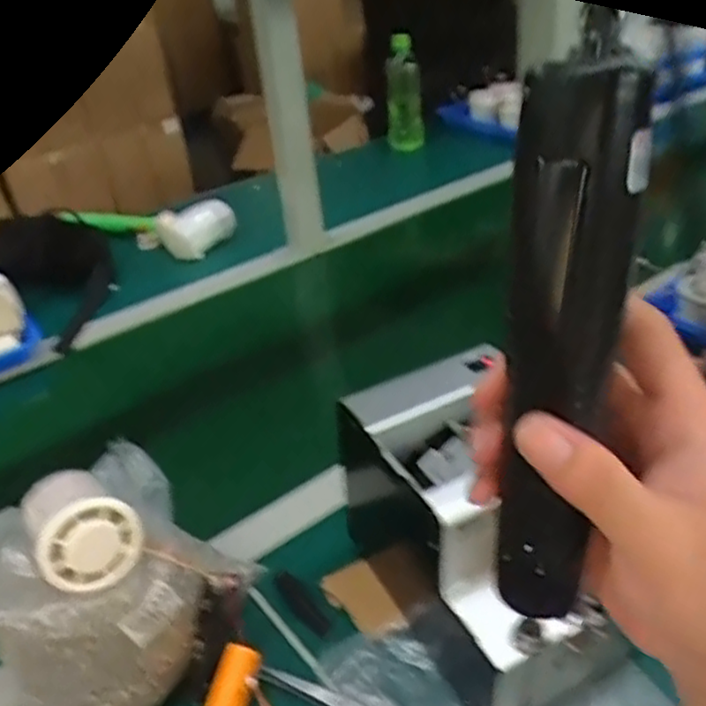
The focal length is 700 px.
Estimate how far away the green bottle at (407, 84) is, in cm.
144.5
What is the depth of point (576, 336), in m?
0.22
